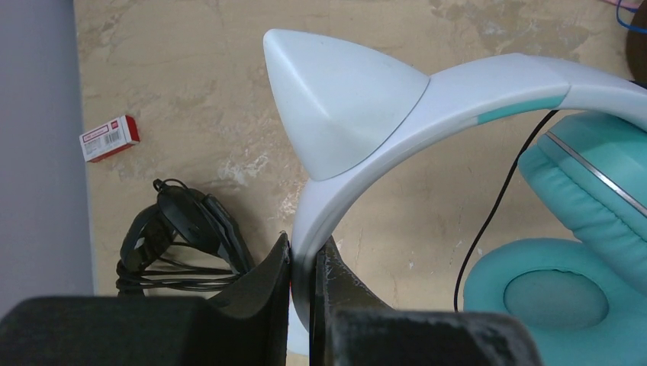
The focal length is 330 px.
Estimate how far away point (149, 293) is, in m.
0.42
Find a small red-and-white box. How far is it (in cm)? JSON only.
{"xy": [113, 136], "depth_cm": 42.3}
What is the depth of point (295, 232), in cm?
11.7
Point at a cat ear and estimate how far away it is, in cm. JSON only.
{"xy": [346, 91], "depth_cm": 9.3}
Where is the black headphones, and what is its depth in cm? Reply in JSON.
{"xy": [187, 213], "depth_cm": 33.2}
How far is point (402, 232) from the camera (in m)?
0.35
